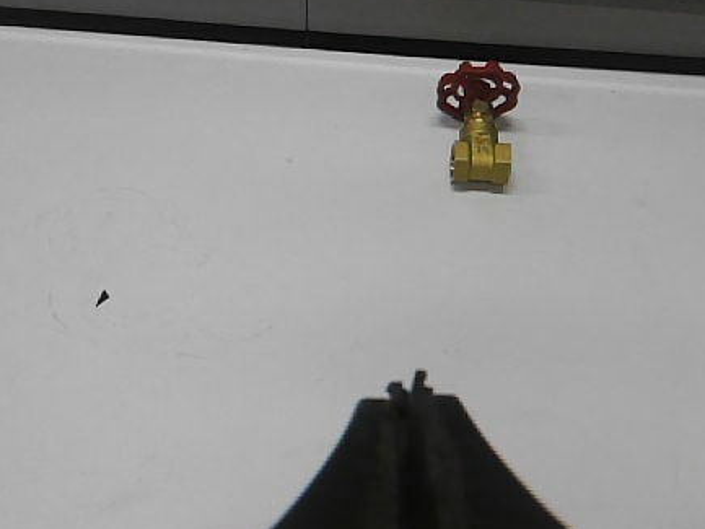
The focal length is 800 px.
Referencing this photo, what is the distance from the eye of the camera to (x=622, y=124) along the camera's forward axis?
0.516 meters

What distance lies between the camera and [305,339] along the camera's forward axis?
1.311 ft

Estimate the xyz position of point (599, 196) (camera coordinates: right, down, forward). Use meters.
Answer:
(0.149, -0.041, 0.472)

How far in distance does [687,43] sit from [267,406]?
0.383 meters

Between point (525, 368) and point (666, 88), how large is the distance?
0.265 metres

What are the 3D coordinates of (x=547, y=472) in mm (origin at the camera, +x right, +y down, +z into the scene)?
(88, 93, 354)

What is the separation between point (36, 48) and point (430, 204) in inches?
11.41

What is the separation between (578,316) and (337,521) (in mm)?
348

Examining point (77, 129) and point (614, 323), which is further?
point (77, 129)

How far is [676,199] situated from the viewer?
47.2 cm

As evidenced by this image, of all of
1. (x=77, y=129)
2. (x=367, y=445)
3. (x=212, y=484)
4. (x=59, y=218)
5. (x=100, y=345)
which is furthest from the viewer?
(x=77, y=129)

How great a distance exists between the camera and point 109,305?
1.347 ft

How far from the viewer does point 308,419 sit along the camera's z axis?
370mm

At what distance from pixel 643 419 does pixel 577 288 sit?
0.081 m

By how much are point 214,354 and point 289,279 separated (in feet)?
0.193

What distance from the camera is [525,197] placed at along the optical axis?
0.470 metres

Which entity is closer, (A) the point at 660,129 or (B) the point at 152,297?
(B) the point at 152,297

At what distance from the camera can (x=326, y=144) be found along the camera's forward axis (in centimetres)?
49.6

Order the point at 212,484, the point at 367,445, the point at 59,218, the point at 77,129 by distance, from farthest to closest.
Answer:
the point at 77,129
the point at 59,218
the point at 212,484
the point at 367,445

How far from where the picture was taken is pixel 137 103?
1.690ft

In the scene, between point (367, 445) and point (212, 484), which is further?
point (212, 484)

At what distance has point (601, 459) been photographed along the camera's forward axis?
0.358 meters

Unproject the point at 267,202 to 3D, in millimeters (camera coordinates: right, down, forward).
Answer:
(-48, -35, 461)
